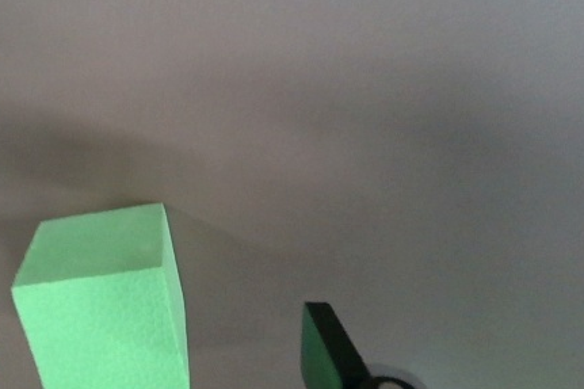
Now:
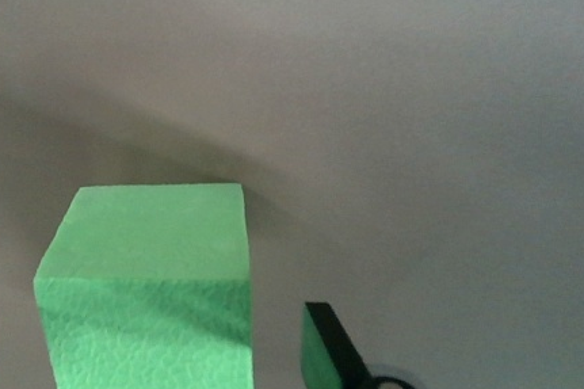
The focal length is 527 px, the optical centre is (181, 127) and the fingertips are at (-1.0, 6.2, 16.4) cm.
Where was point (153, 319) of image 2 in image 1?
[101, 306]
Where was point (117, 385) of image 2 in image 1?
[82, 361]
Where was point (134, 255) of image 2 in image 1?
[84, 263]
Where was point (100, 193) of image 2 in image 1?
[57, 224]
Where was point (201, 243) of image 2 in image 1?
[131, 248]
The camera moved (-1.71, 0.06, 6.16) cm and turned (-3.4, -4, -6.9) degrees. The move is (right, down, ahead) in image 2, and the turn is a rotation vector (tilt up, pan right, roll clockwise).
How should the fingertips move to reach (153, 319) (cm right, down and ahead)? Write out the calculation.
Match in image 1: (101, 306)
Lens distortion: small
With the camera's turn undone = (101, 306) rotated by (3.4, 4, 6.9) degrees = (121, 262)
Parallax in y = 262 − 319 = -57 px
Pixels from centre = 262 − 127 = 135 px
Depth = (focal length × move down − pixels from centre × move ahead) ÷ parallax = (527 × 0.06 − 135 × 6.16) ÷ (-57) = (31.62 − 831.6) ÷ (-57) = -799.98 ÷ (-57) = 14.0 cm
Right of the camera = (x − centre x) × depth ÷ focal length = (153 − 181) × 14.0 ÷ 527 = -0.7 cm
Down from the camera = (y − centre y) × depth ÷ focal length = (319 − 127) × 14.0 ÷ 527 = 5.1 cm
From the fingertips = (right, down, depth) − fingertips = (-0.7, 5.1, 14.0) − (-1.0, 6.2, 16.4) = (0.3, -1.1, -2.4) cm
Would closing now pinch that exact spot? maybe
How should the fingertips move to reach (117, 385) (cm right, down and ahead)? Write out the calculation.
Match in image 1: (82, 361)
Lens distortion: small
With the camera's turn undone = (82, 361) rotated by (3.4, 4, 6.9) degrees = (97, 311)
Parallax in y = 311 − 385 = -74 px
Pixels from centre = 311 − 127 = 184 px
Depth = (focal length × move down − pixels from centre × move ahead) ÷ parallax = (527 × 0.06 − 184 × 6.16) ÷ (-74) = (31.62 − 1133.44) ÷ (-74) = -1101.82 ÷ (-74) = 14.9 cm
Right of the camera = (x − centre x) × depth ÷ focal length = (117 − 181) × 14.9 ÷ 527 = -1.8 cm
Down from the camera = (y − centre y) × depth ÷ focal length = (385 − 127) × 14.9 ÷ 527 = 7.3 cm
From the fingertips = (right, down, depth) − fingertips = (-1.8, 7.3, 14.9) − (-1.0, 6.2, 16.4) = (-0.8, 1.1, -1.5) cm
Would closing now pinch that exact spot? yes
